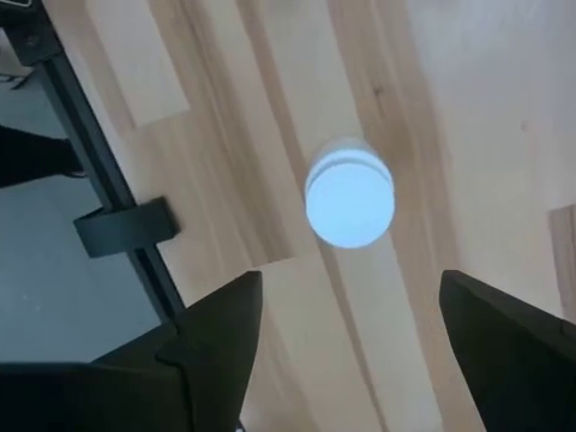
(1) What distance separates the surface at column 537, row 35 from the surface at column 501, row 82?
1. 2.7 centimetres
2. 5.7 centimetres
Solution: 1
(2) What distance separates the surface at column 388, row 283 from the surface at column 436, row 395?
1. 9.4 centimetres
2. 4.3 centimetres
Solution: 1
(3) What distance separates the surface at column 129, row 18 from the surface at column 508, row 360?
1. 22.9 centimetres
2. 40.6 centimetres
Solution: 1
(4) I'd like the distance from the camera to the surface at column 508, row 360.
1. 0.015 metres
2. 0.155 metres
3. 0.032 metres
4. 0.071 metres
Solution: 4
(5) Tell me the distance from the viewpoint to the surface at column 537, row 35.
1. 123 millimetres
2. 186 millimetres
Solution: 2
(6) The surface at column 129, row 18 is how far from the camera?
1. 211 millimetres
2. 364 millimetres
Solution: 1
